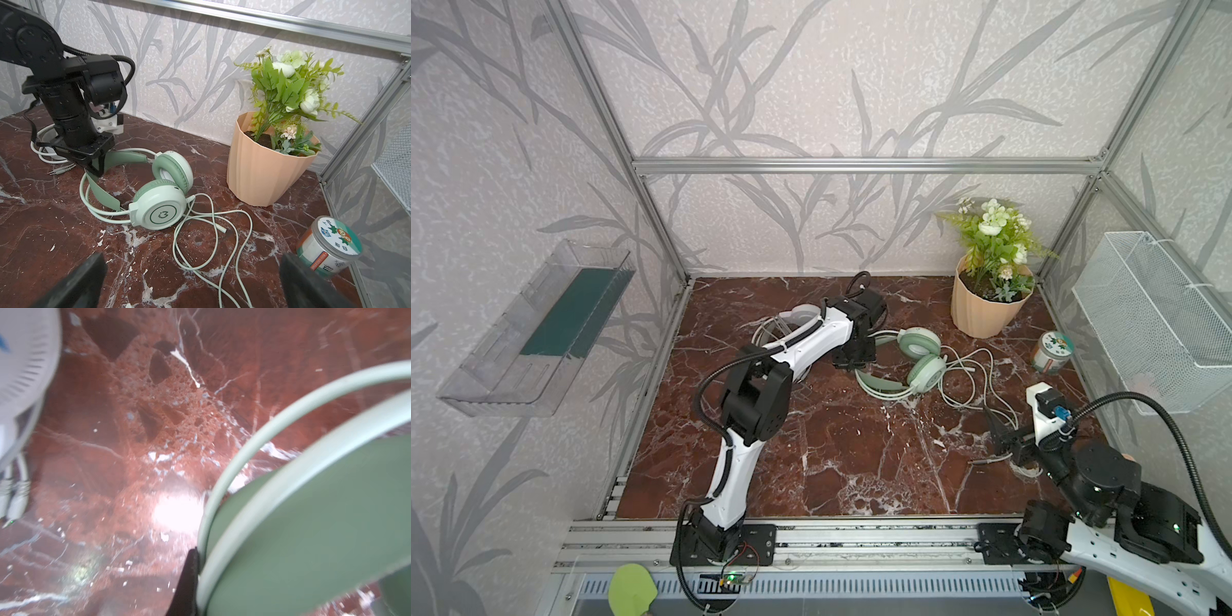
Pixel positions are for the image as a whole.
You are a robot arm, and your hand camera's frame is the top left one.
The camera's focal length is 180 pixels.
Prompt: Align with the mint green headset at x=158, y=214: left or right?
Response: left

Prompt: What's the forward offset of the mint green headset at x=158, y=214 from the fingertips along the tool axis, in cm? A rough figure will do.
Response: 20 cm

